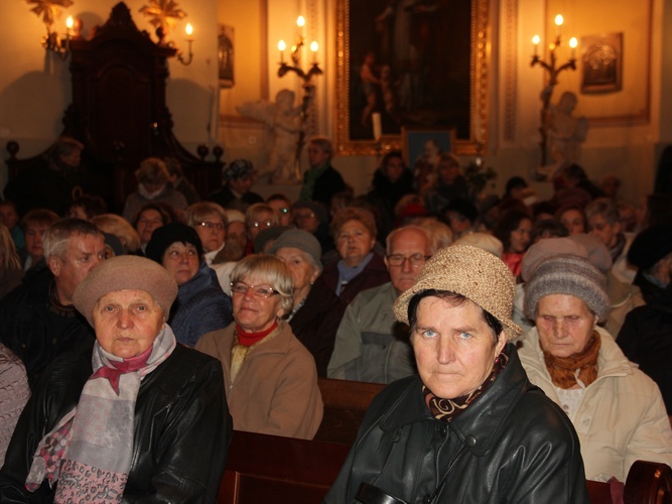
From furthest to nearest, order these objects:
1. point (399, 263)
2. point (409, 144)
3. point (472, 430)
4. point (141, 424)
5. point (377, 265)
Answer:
point (409, 144), point (377, 265), point (399, 263), point (141, 424), point (472, 430)

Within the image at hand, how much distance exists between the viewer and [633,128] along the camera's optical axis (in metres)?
16.8

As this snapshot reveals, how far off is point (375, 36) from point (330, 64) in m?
1.02

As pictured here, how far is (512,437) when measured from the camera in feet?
7.78

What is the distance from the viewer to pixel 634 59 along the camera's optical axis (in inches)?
660

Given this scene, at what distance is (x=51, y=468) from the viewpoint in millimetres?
3127

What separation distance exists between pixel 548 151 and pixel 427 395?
15.3 m

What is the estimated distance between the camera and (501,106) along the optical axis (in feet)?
58.1

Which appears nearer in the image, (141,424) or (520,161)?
(141,424)

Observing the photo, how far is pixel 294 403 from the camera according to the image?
3.90m

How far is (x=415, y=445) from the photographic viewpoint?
2.50m

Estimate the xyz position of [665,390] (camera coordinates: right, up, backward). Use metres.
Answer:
(1.57, -0.66, -4.28)

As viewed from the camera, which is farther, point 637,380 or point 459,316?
point 637,380

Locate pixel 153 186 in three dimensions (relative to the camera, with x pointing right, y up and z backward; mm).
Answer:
(-1863, 664, -9115)

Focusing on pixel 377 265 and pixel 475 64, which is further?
pixel 475 64

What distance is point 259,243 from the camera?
6.54 m

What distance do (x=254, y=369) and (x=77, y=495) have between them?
1.18m

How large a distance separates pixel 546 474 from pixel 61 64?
10824 mm

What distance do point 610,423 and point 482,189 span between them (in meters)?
12.2

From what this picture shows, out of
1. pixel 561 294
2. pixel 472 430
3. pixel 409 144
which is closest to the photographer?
pixel 472 430

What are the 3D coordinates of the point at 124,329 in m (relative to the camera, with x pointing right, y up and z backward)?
(-0.77, -0.28, -3.26)

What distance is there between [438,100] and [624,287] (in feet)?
40.6

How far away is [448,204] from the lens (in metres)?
9.57
